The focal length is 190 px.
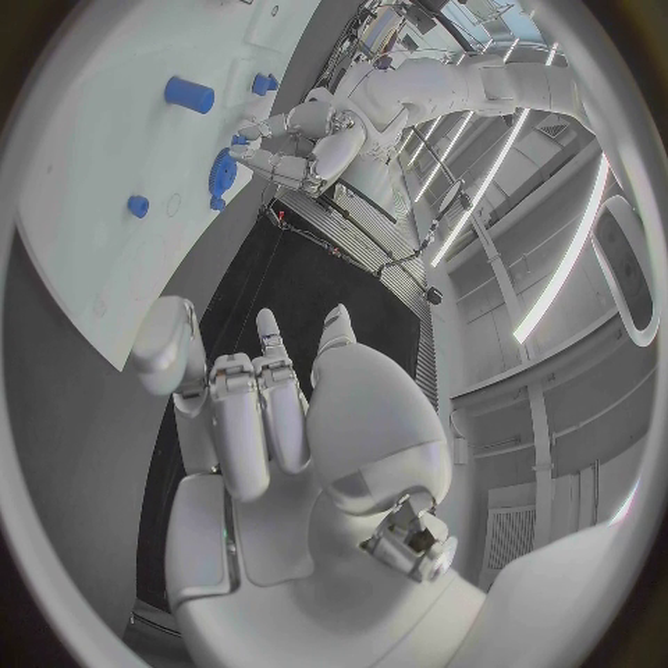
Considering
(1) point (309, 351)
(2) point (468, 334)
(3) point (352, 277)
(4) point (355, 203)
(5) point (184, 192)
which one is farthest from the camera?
(2) point (468, 334)

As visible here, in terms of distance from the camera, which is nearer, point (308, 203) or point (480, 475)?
point (308, 203)

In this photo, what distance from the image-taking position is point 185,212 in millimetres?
177

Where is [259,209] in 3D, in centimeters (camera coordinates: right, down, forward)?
(-24.7, -35.8, 59.6)

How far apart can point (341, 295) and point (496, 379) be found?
1515 millimetres

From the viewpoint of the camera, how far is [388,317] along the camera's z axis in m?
1.207

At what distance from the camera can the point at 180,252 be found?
0.670 ft

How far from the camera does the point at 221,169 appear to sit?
196 mm

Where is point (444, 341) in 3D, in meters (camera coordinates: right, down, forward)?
(1.259, 0.072, 1.807)

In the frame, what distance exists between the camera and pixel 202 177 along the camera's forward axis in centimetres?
17.7

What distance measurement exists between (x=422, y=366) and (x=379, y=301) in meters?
0.580

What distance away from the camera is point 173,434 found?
0.603 metres

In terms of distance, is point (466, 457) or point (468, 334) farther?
point (468, 334)

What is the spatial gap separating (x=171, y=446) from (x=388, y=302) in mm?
1387

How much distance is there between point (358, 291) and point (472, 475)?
1932mm

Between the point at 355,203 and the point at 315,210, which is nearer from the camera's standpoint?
the point at 315,210

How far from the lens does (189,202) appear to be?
17.7 centimetres

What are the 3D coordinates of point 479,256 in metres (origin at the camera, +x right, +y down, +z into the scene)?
(2.327, -0.946, 2.250)

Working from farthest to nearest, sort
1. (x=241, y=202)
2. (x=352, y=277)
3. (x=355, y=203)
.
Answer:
(x=355, y=203) > (x=352, y=277) > (x=241, y=202)

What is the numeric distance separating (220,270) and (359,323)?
0.792m

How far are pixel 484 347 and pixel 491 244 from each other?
3.833 ft

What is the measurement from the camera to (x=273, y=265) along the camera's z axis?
3.008ft

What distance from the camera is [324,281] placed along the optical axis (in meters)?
1.033
